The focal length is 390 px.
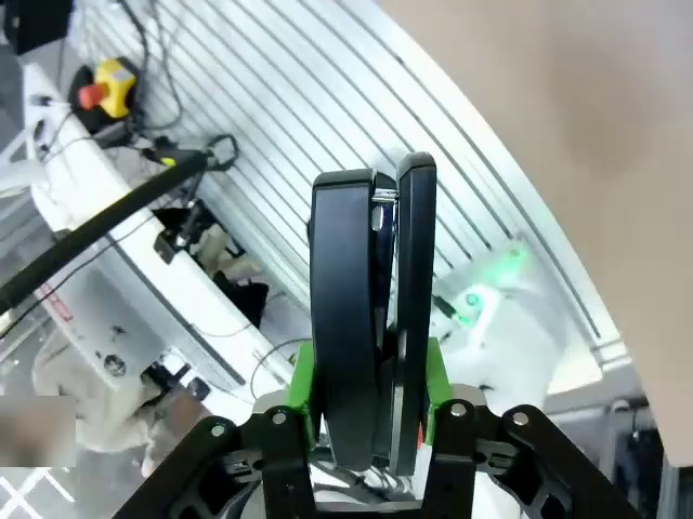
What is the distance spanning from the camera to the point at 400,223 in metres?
0.106

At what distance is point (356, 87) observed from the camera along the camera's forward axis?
403 millimetres

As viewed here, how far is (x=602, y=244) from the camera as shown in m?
0.229

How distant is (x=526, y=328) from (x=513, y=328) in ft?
0.058

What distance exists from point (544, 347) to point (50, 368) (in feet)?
4.330

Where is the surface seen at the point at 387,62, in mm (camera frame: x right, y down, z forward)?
(42, -212, 367)

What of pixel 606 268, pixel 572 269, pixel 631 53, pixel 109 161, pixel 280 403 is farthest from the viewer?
pixel 109 161

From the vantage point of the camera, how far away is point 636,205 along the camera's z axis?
0.658 ft

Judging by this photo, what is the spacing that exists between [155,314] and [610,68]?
838 mm

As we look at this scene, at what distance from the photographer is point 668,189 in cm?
18.2

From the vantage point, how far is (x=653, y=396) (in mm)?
266

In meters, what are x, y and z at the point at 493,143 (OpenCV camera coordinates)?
(0.149, -0.127, 0.369)

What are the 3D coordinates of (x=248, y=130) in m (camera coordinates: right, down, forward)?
(-0.135, -0.192, 0.516)

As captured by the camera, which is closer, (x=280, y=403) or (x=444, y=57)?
(x=280, y=403)

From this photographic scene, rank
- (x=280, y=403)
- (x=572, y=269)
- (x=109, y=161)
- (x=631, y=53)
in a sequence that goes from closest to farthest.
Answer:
(x=280, y=403) < (x=631, y=53) < (x=572, y=269) < (x=109, y=161)

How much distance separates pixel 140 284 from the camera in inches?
28.29

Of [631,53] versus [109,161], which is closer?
[631,53]

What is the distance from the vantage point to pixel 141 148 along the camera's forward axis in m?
0.631

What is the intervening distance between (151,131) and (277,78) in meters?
0.311

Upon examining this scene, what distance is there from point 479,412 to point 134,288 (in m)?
0.795

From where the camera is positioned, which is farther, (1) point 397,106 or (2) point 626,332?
(1) point 397,106

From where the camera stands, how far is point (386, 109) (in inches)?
15.86

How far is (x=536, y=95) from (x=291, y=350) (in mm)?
591
